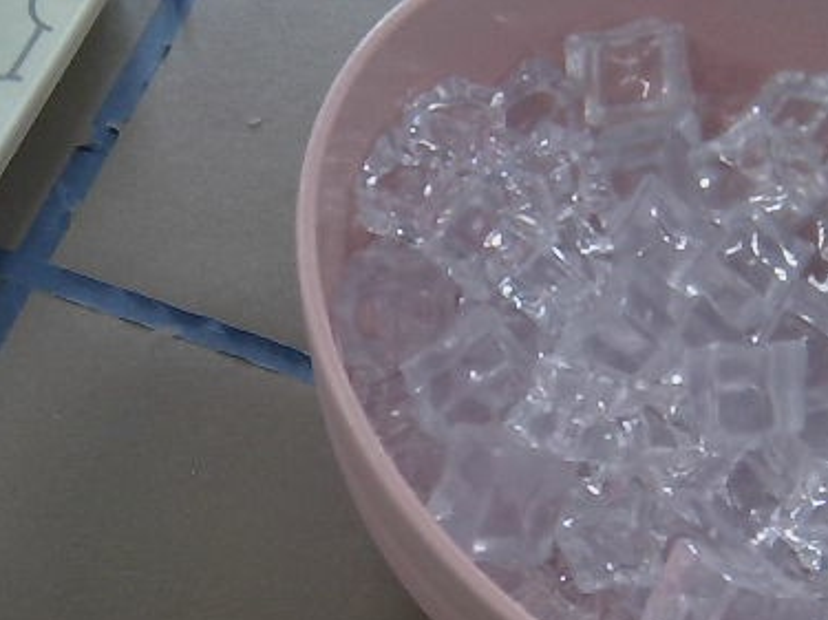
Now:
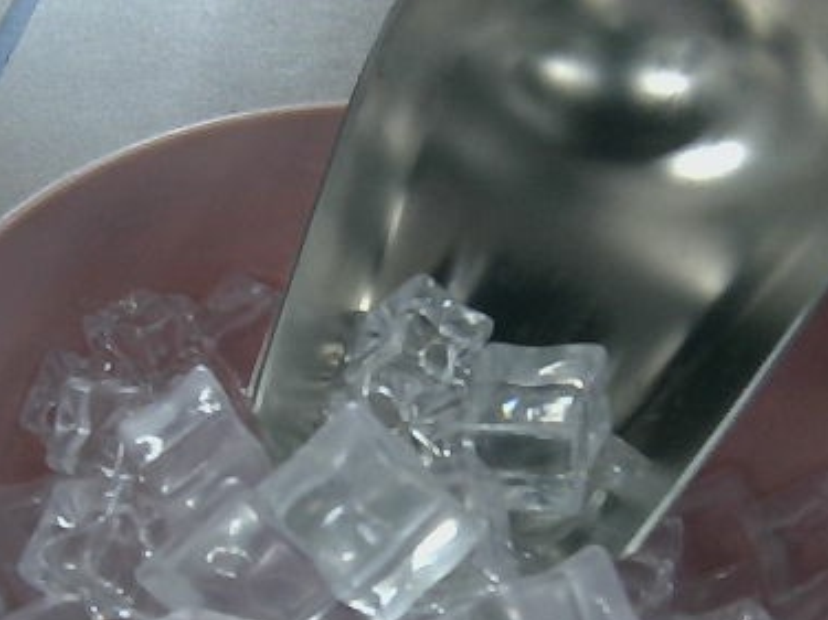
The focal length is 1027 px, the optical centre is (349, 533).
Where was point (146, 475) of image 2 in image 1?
moved
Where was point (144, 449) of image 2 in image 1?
moved
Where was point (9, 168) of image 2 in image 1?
out of view
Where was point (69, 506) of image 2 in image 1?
moved
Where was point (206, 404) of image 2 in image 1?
moved
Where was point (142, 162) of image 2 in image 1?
out of view
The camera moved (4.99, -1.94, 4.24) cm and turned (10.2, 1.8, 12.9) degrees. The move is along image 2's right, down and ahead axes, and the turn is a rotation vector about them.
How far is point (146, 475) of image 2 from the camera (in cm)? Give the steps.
Match in image 1: it moved, so can't triangulate
Depth by eye ≈ 19.4 cm
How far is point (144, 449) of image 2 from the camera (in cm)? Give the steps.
Match in image 1: it moved, so can't triangulate
Depth by eye ≈ 19.6 cm
